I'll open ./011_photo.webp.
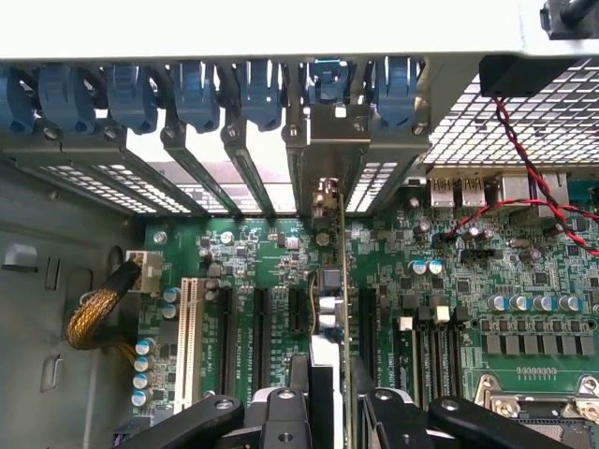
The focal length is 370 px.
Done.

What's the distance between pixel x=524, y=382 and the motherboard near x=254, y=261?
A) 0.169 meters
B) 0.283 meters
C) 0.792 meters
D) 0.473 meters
A
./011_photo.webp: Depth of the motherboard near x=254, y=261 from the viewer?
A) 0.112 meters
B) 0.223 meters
B
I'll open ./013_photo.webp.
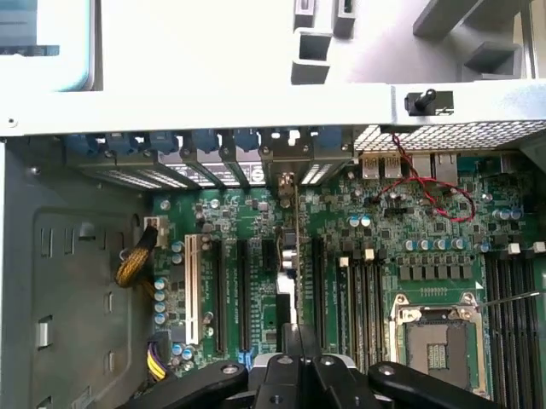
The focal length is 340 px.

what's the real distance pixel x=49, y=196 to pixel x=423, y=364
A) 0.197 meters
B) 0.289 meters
B
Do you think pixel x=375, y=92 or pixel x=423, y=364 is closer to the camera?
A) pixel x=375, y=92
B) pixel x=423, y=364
A
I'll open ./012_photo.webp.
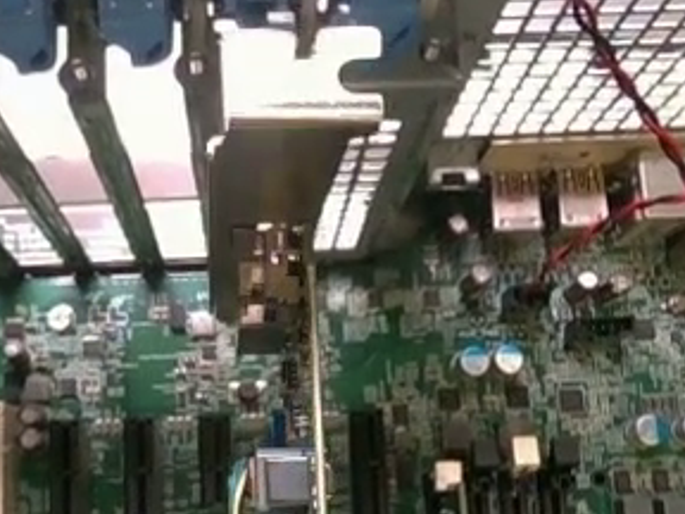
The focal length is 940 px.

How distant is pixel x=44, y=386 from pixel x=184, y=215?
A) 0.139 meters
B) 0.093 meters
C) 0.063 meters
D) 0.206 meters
C
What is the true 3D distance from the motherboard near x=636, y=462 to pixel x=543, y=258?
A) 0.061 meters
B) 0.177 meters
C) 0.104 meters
A
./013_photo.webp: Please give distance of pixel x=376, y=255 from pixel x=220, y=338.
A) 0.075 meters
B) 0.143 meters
B
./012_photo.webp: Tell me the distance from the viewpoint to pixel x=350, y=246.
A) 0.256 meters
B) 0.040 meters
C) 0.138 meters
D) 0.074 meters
A
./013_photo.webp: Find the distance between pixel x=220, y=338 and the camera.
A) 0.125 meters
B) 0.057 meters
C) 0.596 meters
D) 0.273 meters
D
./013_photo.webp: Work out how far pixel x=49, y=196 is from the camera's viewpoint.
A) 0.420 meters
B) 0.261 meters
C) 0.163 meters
C
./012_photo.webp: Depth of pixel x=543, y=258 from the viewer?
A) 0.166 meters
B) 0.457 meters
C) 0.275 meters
C
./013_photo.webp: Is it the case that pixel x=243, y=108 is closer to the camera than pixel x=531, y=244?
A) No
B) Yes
B
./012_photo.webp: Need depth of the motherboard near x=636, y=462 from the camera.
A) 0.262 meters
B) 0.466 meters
A
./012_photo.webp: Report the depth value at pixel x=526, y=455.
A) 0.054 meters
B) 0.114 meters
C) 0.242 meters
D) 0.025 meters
C
